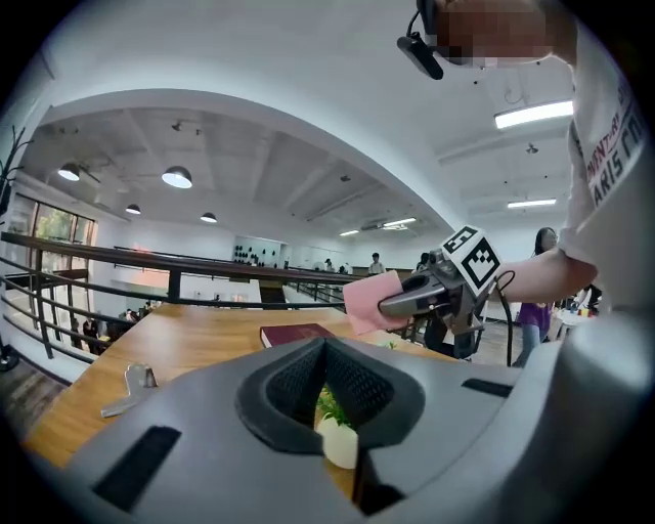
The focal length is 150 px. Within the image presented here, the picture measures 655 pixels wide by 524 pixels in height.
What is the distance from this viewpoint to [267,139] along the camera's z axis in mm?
2654

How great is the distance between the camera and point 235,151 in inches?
115.77

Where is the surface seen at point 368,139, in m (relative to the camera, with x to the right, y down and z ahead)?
(0.447, -1.244, 1.284)

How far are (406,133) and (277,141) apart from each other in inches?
99.04

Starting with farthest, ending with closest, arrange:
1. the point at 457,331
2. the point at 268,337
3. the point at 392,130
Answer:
the point at 392,130 → the point at 268,337 → the point at 457,331

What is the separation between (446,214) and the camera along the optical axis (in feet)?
7.834

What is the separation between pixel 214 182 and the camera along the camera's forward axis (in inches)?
162.94

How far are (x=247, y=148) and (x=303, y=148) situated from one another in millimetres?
1345

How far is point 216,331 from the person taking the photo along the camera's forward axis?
44.9 centimetres

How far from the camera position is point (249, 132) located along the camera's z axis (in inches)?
94.96

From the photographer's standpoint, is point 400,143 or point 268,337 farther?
point 400,143

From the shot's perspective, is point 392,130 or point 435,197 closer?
point 392,130

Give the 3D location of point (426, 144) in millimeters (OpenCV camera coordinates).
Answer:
(1836, -2137, 2087)

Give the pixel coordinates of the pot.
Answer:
[338, 439]

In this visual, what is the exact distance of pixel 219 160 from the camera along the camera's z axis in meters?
3.144

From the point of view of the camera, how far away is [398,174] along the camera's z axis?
150.4 cm

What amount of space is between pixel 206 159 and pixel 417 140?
4.778m

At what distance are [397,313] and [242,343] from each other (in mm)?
454
